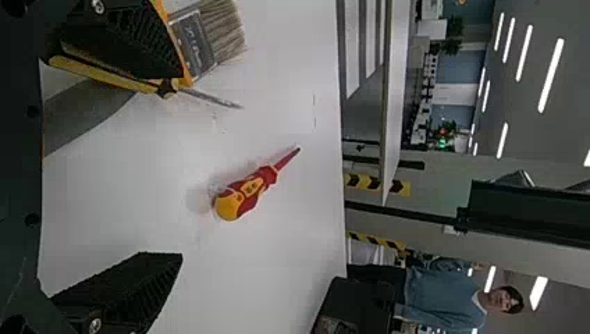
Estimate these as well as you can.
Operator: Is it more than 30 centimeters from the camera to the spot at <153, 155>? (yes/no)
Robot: No
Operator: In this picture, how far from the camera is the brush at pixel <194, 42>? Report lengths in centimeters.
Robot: 23.1 centimeters
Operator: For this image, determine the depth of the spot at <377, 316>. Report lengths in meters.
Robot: 0.629 meters
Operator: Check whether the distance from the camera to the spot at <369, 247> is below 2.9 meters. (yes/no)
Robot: No
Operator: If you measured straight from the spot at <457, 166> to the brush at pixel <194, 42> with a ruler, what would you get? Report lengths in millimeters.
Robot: 2964 millimeters
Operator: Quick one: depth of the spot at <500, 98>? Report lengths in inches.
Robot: 319.0 inches
